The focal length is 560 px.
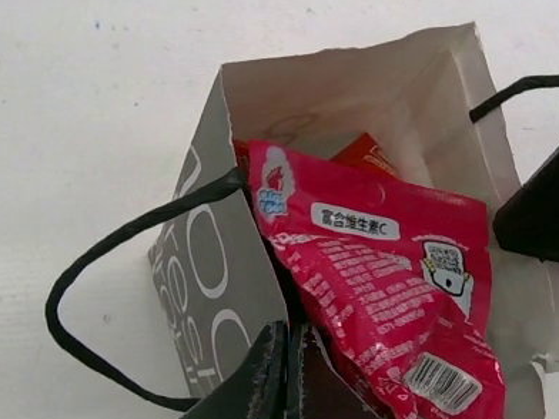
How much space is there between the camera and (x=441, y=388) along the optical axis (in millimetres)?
143

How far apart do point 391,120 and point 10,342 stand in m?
0.246

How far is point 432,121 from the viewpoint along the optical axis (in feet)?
0.681

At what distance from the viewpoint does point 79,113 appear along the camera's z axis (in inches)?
14.65

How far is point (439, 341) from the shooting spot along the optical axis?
147mm

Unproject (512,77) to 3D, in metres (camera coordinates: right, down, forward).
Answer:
(0.203, -0.115, 0.474)

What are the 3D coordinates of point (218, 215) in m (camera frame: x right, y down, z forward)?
(-0.018, 0.002, 0.169)

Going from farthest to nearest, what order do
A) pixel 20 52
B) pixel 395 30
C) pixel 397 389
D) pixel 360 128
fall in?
pixel 395 30
pixel 20 52
pixel 360 128
pixel 397 389

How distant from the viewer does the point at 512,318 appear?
175mm

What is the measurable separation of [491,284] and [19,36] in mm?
341

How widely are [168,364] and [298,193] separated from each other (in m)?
0.215

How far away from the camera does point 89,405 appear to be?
0.319m

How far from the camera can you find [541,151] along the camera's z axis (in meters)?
0.457

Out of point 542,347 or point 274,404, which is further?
point 542,347

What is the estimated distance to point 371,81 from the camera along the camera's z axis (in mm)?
194

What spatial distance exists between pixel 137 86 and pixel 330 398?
33.4cm

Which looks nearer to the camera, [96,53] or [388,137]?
[388,137]

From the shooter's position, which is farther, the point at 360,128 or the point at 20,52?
the point at 20,52

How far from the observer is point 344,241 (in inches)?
6.00

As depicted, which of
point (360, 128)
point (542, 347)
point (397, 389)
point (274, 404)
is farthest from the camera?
point (360, 128)

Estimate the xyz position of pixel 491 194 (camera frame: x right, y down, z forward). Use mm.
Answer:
(73, -5, 185)
